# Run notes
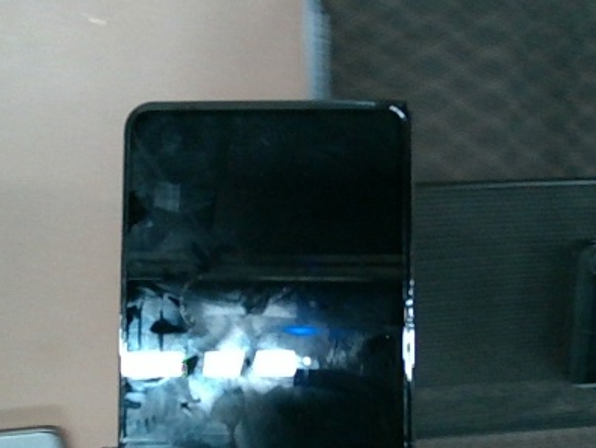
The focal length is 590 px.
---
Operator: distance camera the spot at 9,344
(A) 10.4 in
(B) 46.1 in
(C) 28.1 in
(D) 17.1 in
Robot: (D)
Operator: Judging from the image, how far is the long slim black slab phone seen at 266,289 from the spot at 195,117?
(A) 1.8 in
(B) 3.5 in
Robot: (A)
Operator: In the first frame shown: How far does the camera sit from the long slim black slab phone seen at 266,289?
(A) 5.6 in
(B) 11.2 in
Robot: (A)
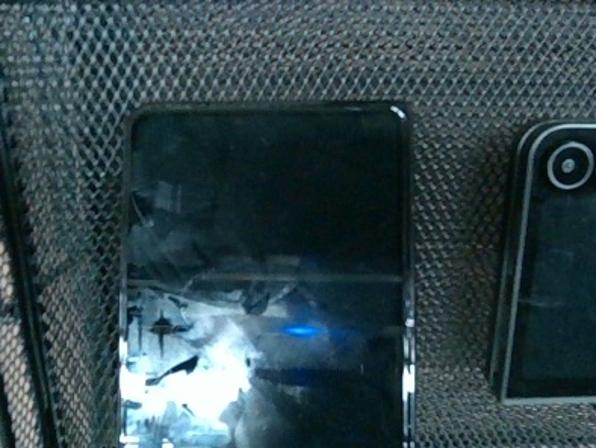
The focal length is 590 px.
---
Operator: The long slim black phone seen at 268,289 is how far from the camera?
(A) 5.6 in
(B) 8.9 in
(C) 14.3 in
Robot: (A)
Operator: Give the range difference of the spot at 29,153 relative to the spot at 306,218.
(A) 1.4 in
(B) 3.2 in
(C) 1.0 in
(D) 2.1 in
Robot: (C)
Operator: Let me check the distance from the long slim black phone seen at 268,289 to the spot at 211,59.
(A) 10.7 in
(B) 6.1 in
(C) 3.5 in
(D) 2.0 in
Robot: (B)
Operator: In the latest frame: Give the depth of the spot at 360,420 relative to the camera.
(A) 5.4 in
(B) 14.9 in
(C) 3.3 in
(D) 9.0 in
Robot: (A)
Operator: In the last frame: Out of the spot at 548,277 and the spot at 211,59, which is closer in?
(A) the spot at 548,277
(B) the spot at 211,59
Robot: (A)
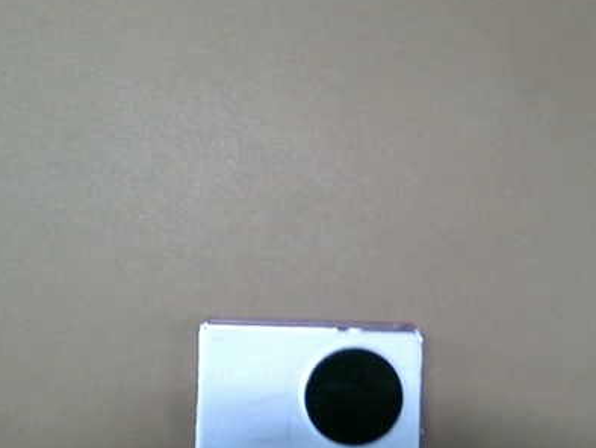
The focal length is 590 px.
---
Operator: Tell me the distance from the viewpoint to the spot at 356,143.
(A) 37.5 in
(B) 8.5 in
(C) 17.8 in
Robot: (B)
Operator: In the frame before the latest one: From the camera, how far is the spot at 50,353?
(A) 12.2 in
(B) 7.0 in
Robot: (B)
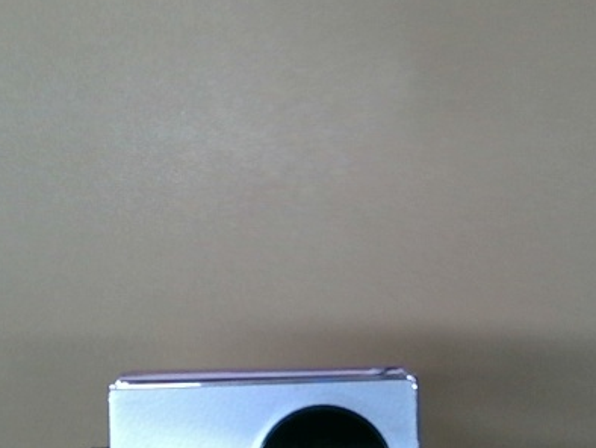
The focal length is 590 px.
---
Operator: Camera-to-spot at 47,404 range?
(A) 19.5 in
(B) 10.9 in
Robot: (B)
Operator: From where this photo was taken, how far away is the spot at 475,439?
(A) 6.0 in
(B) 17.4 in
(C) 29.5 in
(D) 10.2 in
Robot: (D)
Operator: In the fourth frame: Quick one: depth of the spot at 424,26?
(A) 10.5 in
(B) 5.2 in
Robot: (A)
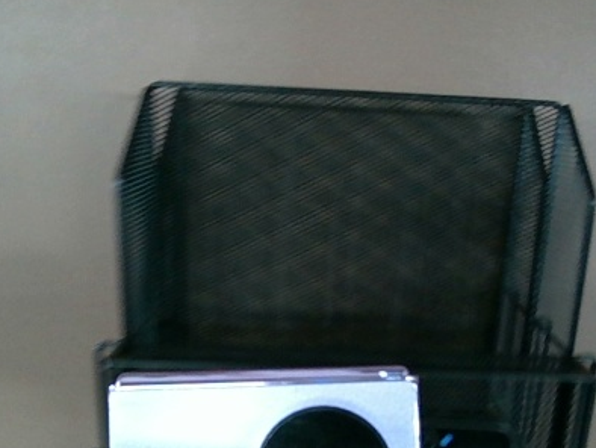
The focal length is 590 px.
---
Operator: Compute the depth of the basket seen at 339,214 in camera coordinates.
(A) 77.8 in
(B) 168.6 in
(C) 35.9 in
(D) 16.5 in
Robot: (D)
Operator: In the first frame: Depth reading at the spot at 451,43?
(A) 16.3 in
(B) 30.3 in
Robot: (A)
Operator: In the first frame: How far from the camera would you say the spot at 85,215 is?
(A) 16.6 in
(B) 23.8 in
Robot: (A)
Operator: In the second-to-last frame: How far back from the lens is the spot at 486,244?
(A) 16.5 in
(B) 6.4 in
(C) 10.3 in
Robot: (C)
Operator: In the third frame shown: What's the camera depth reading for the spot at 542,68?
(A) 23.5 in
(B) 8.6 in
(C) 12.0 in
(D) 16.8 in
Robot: (B)
